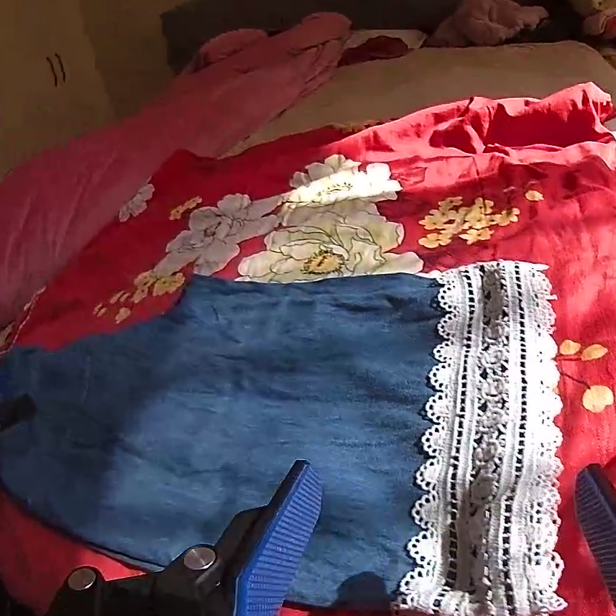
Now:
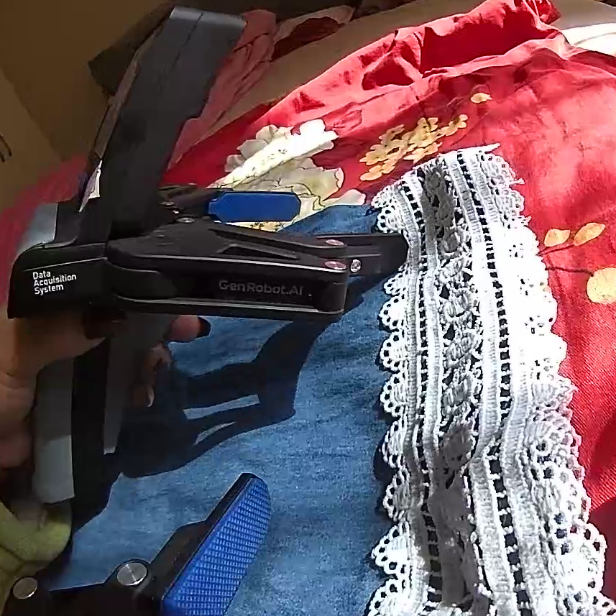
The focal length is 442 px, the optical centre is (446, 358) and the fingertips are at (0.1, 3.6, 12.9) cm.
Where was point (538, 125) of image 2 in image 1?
[577, 245]
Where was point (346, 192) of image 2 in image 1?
[406, 252]
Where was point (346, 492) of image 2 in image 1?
[384, 499]
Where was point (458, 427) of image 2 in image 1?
[486, 478]
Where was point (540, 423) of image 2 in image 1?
[540, 489]
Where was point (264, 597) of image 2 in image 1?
[318, 566]
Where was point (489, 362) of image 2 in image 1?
[511, 437]
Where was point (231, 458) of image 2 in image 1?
[288, 453]
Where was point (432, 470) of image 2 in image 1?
[460, 501]
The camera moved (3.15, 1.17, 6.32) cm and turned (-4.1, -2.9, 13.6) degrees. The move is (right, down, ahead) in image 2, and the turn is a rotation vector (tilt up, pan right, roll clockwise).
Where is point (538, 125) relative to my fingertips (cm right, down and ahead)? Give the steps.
Match in image 1: (577, 245)
Lens distortion: too large to triangulate
Depth by eye ~ 23.2 cm
Right of the camera ~ 5.4 cm
Down from the camera ~ -13.8 cm
From the fingertips = (right, down, depth) - fingertips = (5.4, -13.8, 23.2) - (0.1, 3.6, 12.9) = (5.3, -17.4, 10.3) cm
Between the fingers? no
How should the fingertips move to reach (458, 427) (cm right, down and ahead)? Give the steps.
Match in image 1: (486, 478)
Lens distortion: small
Corrected for the turn = (486, 478) rotated by (4.1, 2.9, -13.6) degrees = (531, 430)
Shift in x = 531 - 458 = 73 px
Pixels from centre = 531 - 446 = 85 px
Depth = (focal length * move right - pixels from centre * move ahead) / shift = (442 * 3.15 - 85 * 6.32) / 73 = (1392.3 - 537.2) / 73 = 855.1 / 73 = 11.7 cm
Right of the camera = (x - centre x) * depth / focal length = (458 - 446) * 11.7 / 442 = 0.3 cm
Down from the camera = (y - centre y) * depth / focal length = (427 - 358) * 11.7 / 442 = 1.8 cm
From the fingertips = (right, down, depth) - fingertips = (0.3, 1.8, 11.7) - (0.1, 3.6, 12.9) = (0.2, -1.8, -1.2) cm
Between the fingers? no
